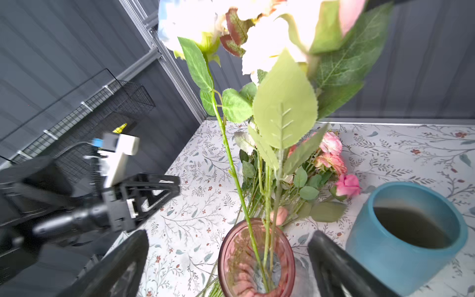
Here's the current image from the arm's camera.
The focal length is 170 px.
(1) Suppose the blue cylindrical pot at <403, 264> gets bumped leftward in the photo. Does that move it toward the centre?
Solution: Yes.
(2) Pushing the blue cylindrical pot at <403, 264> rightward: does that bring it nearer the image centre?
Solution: No.
